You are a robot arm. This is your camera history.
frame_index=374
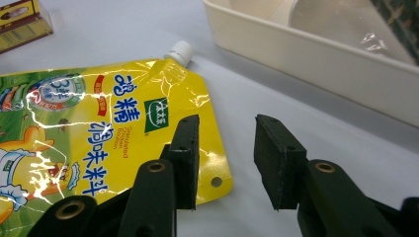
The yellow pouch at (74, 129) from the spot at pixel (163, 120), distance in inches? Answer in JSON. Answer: {"value_in": 2.7}
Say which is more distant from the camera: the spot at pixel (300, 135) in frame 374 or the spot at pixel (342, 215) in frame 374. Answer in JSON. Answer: {"value": "spot at pixel (300, 135) in frame 374"}
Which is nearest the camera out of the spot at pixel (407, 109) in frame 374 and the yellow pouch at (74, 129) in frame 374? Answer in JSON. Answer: {"value": "spot at pixel (407, 109) in frame 374"}
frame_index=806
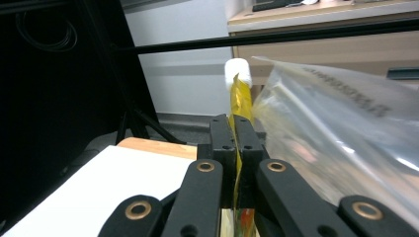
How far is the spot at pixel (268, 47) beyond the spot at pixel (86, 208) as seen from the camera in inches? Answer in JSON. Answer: {"value_in": 33.6}
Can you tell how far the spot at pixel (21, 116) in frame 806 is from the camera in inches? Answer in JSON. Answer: {"value_in": 44.9}
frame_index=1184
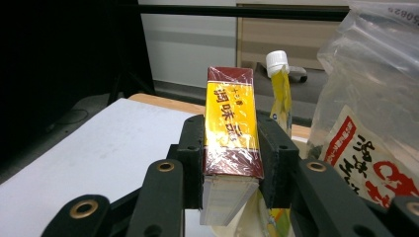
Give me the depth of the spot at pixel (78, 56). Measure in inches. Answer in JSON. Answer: {"value_in": 55.3}
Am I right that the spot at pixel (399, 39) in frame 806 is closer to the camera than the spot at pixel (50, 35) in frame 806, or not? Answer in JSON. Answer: {"value": true}
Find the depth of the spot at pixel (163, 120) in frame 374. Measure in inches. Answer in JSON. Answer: {"value_in": 6.6}
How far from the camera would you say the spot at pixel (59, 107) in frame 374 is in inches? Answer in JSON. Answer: {"value_in": 6.7}
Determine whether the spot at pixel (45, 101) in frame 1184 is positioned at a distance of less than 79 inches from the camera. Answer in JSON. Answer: {"value": true}
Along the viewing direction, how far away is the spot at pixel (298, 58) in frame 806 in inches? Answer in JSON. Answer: {"value_in": 48.4}
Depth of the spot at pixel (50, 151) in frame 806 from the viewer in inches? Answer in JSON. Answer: {"value_in": 51.7}
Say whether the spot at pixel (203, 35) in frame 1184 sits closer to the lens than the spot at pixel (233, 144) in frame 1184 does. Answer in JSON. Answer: {"value": false}
